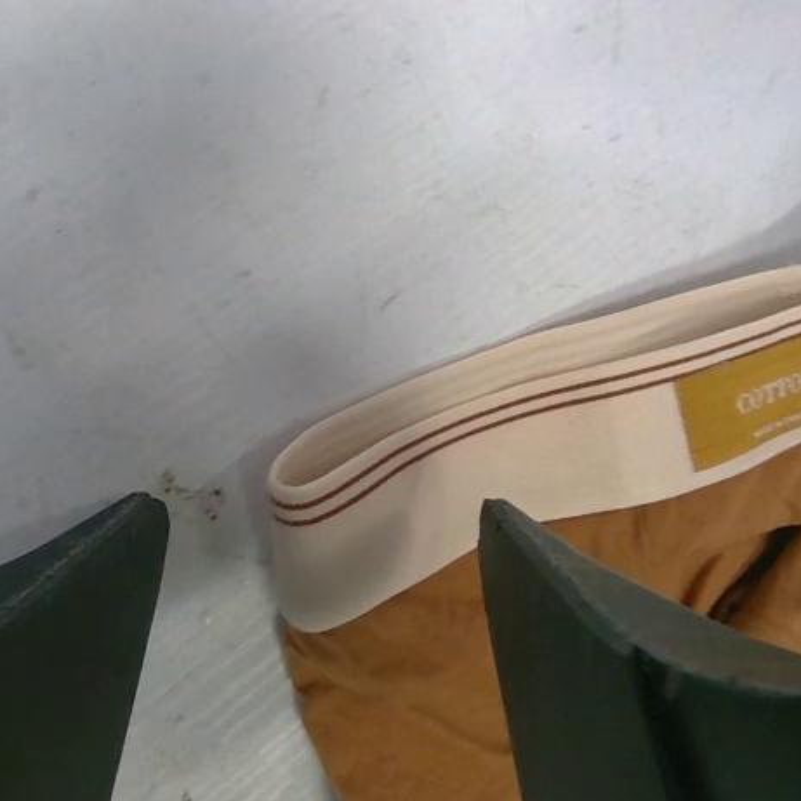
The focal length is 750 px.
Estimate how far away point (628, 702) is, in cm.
7.0
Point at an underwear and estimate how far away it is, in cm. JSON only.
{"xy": [753, 433], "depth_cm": 18.4}
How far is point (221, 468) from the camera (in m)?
0.156
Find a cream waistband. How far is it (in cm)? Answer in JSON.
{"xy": [635, 403], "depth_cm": 17.4}
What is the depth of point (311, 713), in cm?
18.1
